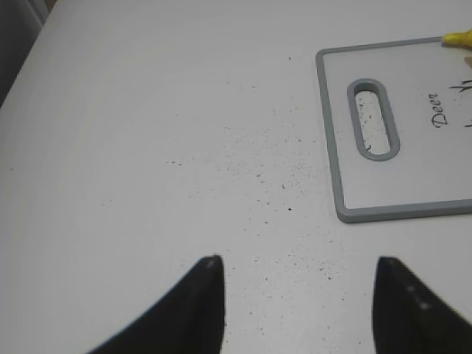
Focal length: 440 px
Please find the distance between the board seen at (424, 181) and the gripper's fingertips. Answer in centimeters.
29 cm from the fingertips.

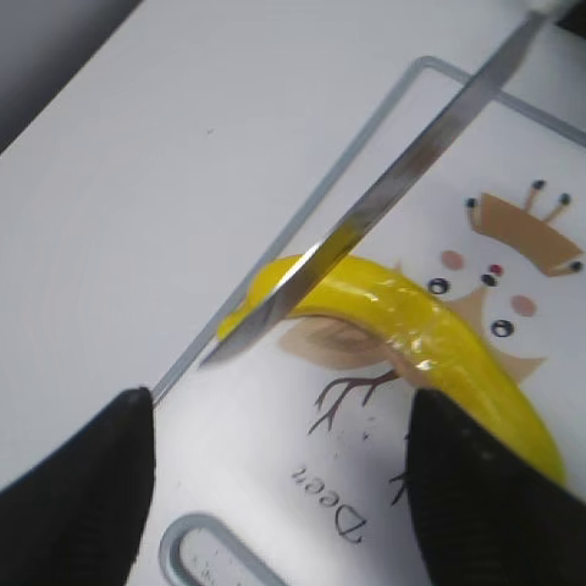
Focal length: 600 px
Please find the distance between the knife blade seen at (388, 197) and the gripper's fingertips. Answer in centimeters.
25 cm from the fingertips.

